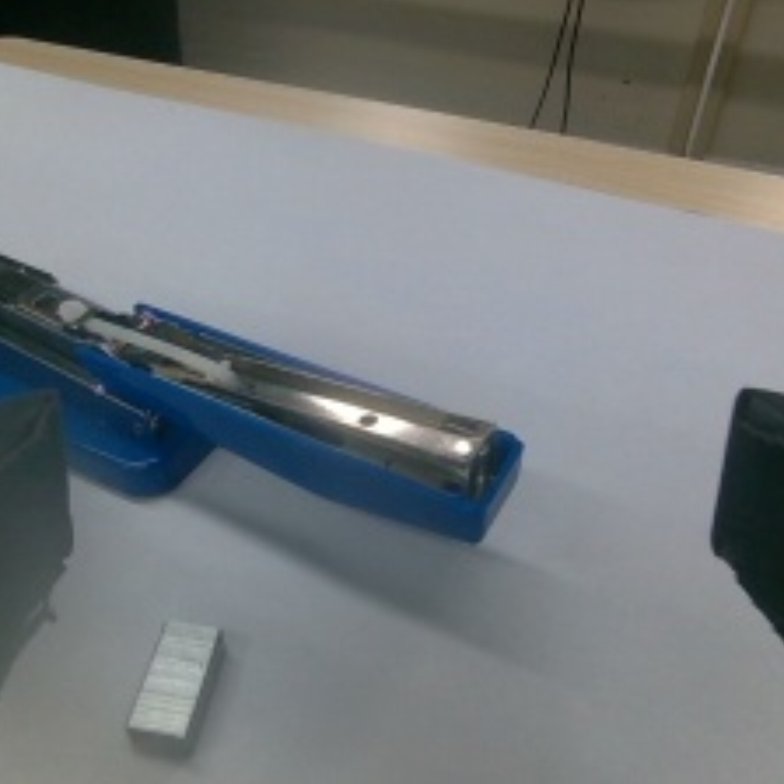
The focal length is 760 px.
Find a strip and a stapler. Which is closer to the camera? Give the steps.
Strip: at (176, 680), depth ≈ 15.4 cm
Stapler: at (180, 383), depth ≈ 18.7 cm
Depths: 15.4 < 18.7
Closer: strip
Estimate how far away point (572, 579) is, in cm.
17.6
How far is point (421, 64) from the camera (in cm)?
139.0
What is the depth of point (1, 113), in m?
0.412
